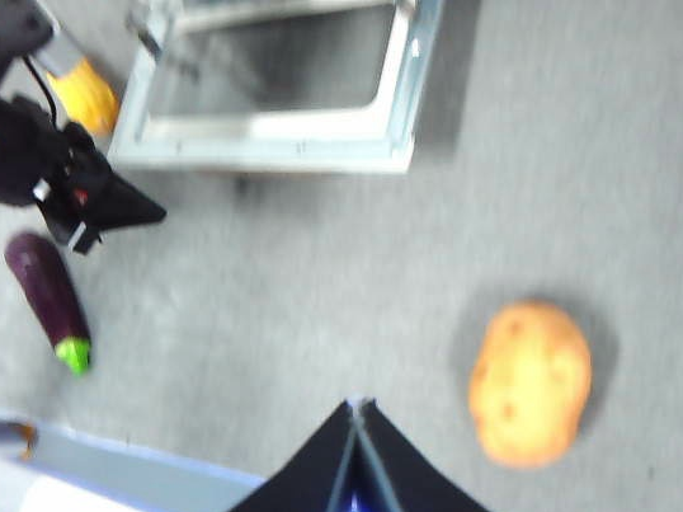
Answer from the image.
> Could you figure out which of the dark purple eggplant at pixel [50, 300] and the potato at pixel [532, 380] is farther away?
The dark purple eggplant.
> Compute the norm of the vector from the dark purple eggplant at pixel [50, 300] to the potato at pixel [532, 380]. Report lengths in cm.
Around 45 centimeters.
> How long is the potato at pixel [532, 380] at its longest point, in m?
Around 0.10 meters.
